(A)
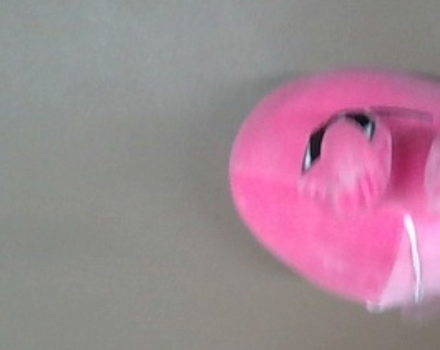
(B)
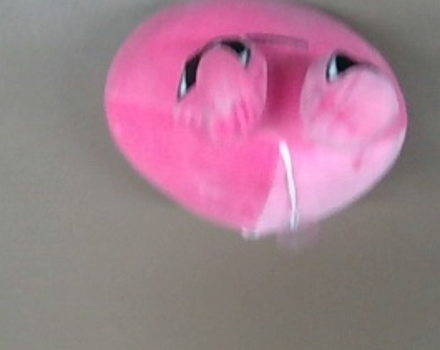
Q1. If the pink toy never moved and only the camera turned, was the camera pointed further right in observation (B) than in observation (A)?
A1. yes

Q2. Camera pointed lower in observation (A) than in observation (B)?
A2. no

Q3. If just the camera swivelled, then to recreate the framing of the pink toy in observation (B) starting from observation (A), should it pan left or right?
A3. right

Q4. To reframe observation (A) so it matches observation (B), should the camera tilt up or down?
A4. down

